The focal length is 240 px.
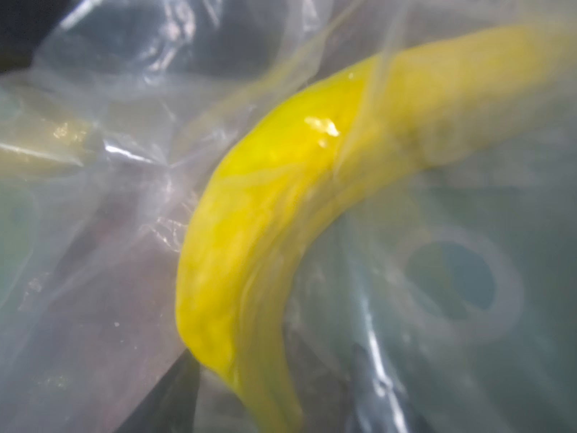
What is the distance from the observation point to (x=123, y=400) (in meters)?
0.112

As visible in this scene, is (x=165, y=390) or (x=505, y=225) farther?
(x=505, y=225)

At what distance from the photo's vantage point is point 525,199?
0.351ft

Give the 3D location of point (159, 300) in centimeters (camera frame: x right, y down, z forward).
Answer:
(-7.1, 4.3, 12.8)

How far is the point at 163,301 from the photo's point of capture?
0.127 meters

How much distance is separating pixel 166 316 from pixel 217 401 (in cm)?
4.7

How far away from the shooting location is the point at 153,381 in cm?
11.3

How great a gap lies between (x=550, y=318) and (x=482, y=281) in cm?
2.1

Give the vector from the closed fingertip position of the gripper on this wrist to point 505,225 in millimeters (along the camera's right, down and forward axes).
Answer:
(95, -48, 12)

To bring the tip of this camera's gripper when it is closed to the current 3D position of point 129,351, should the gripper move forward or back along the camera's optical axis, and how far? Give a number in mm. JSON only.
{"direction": "forward", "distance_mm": 26}

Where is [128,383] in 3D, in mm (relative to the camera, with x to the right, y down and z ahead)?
(-80, 77, 115)

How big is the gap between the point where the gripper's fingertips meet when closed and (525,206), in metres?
0.117

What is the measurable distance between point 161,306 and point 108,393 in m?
0.045

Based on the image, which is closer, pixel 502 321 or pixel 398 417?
pixel 398 417

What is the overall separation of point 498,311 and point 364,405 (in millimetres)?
62

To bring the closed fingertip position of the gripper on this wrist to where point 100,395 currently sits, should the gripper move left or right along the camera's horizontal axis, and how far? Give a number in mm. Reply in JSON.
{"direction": "left", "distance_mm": 89}

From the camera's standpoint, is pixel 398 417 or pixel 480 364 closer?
pixel 398 417

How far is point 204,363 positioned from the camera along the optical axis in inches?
3.34

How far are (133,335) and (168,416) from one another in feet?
0.245

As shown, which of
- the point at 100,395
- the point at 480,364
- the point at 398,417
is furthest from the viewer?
the point at 100,395

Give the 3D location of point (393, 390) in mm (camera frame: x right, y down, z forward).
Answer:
(30, 48, 73)

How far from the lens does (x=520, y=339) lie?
0.093m

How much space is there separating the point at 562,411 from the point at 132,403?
0.166 metres

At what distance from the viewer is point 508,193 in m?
0.108

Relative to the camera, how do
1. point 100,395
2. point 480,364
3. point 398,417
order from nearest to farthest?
1. point 398,417
2. point 480,364
3. point 100,395

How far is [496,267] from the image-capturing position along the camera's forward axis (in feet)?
0.338

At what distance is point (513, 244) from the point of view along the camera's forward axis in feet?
0.341
